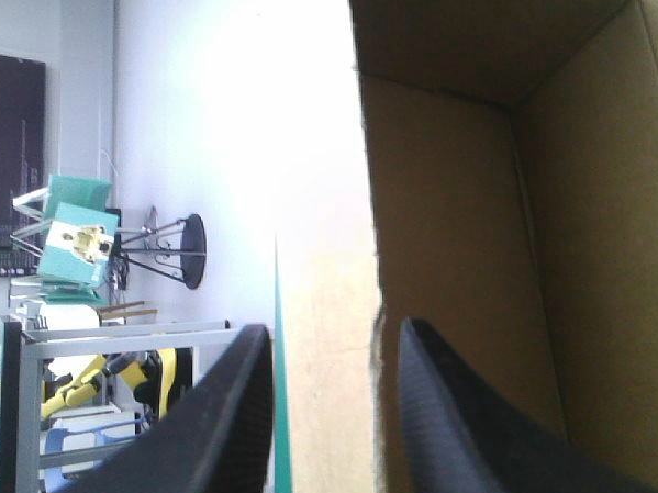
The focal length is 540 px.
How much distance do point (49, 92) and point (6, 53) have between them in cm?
50.0

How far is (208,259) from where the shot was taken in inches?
145.85

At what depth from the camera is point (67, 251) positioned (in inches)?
146.48

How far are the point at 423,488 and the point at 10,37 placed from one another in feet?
20.582

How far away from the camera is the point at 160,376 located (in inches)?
191.57

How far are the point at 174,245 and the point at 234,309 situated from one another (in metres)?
1.261

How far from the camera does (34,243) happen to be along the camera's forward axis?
164.62 inches

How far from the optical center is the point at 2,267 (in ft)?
13.856

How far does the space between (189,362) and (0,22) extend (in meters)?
3.690

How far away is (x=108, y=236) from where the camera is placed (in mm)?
3842

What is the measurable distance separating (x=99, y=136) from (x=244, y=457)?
6219mm

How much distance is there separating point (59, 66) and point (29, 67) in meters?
0.274

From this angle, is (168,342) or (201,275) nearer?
(168,342)

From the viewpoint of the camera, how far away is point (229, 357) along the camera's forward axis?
10.0cm

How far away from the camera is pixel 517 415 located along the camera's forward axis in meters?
0.081

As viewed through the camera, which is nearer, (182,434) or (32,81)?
(182,434)

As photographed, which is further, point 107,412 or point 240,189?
point 107,412

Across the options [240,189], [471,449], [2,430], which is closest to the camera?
[471,449]

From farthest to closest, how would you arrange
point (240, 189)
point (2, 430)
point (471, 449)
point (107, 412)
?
1. point (107, 412)
2. point (240, 189)
3. point (2, 430)
4. point (471, 449)

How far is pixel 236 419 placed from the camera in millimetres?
84

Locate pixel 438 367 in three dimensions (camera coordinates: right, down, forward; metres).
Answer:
(0.019, 0.021, 0.095)

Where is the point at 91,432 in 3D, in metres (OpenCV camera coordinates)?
(-1.978, 1.545, 4.667)

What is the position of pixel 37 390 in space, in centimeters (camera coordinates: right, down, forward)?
(-100.3, 49.5, 192.2)
